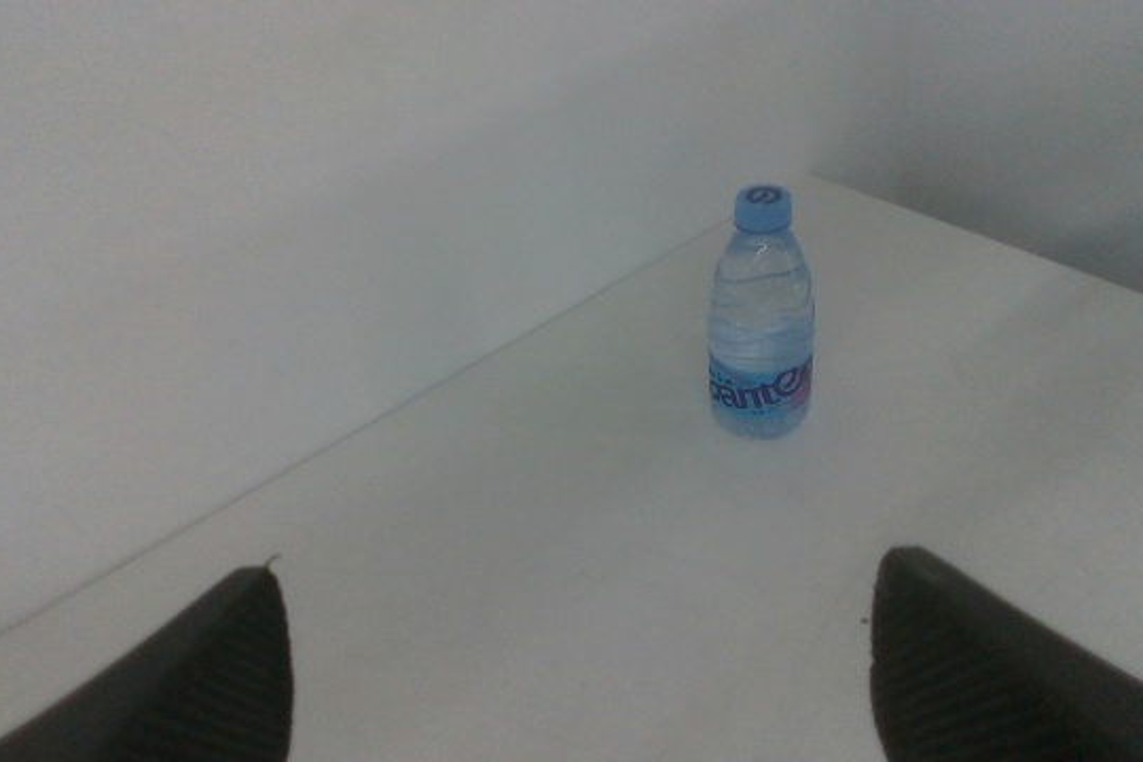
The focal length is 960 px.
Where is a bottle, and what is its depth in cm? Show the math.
Pixel: (763, 318)
Edges: (710, 311), (813, 311)
Span in the image = 813 − 710 = 103 px
Physical span ≈ 6.0 cm
Distance from the camera = focal length × physical span ÷ span in the image = 960 × 6.0 ÷ 103 = 55.9 cm
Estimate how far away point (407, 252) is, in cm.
63.8
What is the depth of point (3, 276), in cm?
48.9
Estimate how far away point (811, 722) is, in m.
0.465
